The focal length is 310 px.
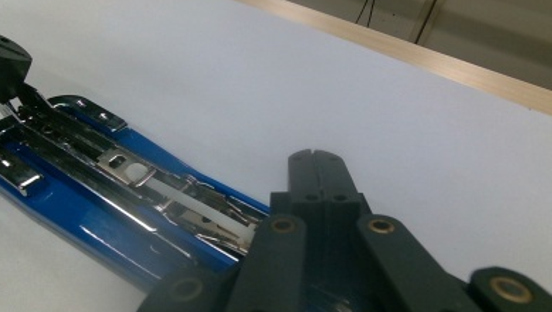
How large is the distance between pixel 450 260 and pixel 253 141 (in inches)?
4.66

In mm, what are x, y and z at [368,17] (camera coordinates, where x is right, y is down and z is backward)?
(382, -572, -1259)

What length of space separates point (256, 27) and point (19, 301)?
0.844ft

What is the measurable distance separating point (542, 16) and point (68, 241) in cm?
144.7

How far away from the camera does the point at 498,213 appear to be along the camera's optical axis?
163 millimetres

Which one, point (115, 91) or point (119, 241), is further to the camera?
point (115, 91)

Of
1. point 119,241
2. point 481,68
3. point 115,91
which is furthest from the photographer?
point 481,68

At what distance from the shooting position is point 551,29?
103.8cm

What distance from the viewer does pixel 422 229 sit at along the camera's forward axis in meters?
0.151

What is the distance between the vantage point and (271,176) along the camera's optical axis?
0.165 meters

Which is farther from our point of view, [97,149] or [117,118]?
[117,118]

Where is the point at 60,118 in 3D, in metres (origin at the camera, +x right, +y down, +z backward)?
(-0.099, -0.017, -0.144)

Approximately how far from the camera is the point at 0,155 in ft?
0.447

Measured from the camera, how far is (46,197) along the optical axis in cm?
13.0

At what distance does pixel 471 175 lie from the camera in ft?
0.596

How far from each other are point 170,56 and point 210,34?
4.8 centimetres

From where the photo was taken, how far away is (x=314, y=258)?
81 mm

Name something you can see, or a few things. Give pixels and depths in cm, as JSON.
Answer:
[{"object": "stapler", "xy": [91, 200], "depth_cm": 12.7}]
